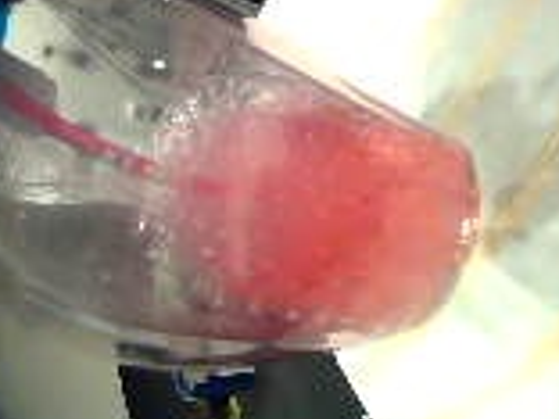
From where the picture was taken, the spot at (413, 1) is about 18.7 cm away.
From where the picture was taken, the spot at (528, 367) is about 9.7 cm away.
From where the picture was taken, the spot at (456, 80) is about 14.3 cm away.
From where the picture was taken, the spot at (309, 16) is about 42.7 cm away.
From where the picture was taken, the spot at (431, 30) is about 16.5 cm away.
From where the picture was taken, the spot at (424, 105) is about 17.1 cm away.
